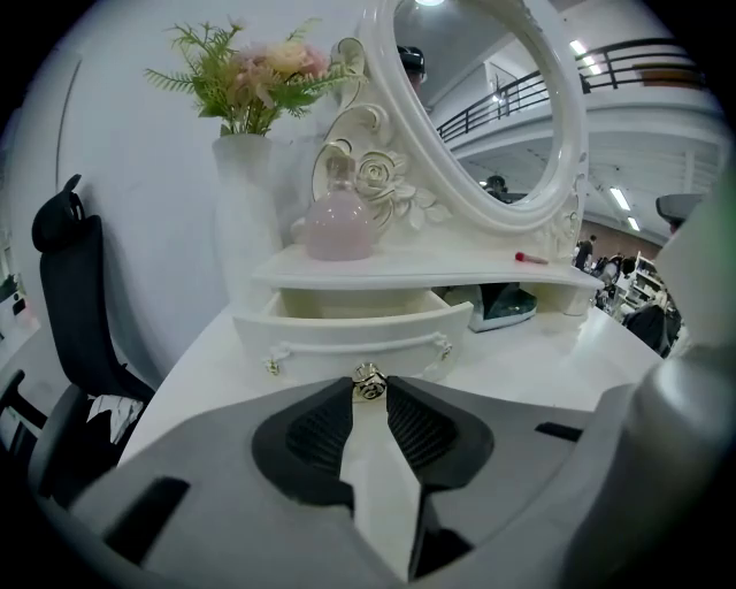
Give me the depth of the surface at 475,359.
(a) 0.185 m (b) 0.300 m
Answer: (a) 0.185 m
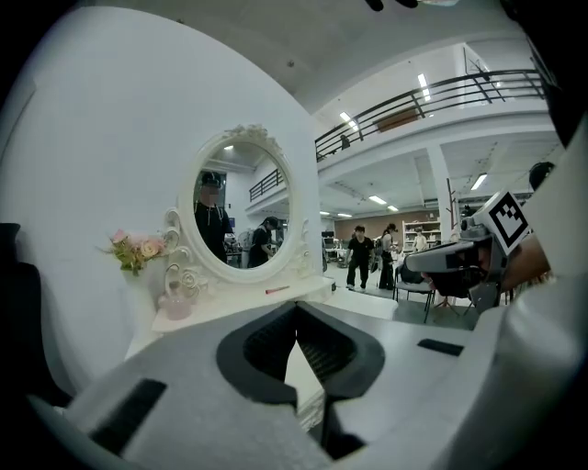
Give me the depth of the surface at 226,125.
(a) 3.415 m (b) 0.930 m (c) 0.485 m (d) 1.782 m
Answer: (c) 0.485 m
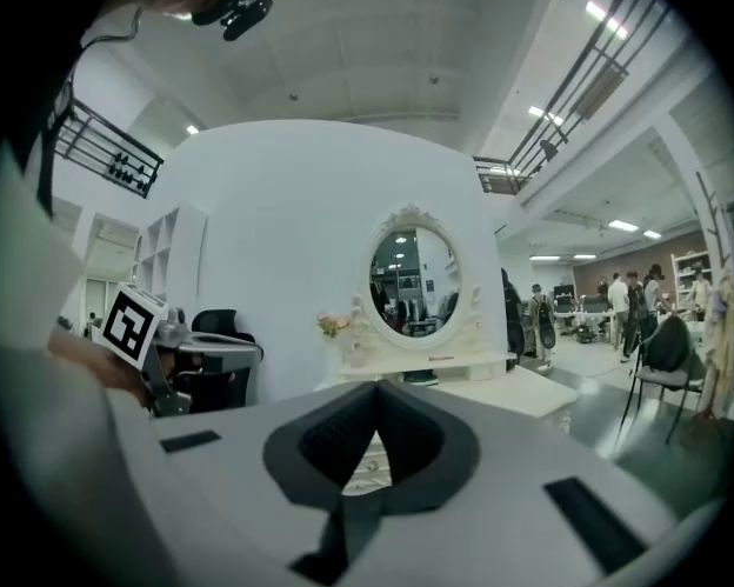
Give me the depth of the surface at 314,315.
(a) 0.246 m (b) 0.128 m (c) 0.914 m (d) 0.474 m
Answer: (c) 0.914 m
